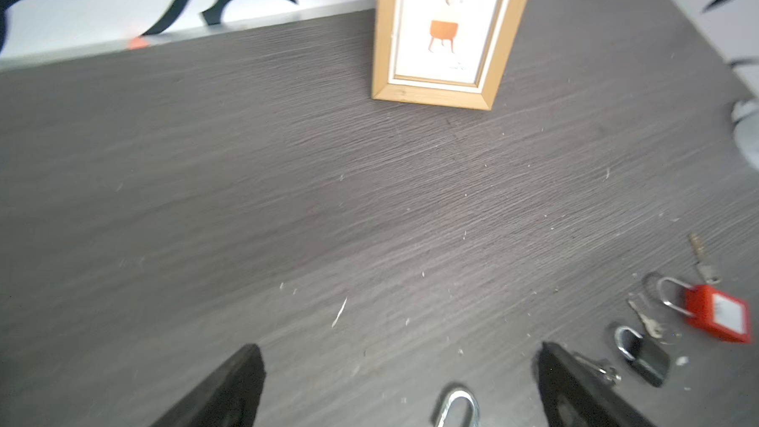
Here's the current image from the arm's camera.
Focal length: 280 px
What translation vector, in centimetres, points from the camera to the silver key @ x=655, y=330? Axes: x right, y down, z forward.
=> (25.9, 12.2, 28.4)
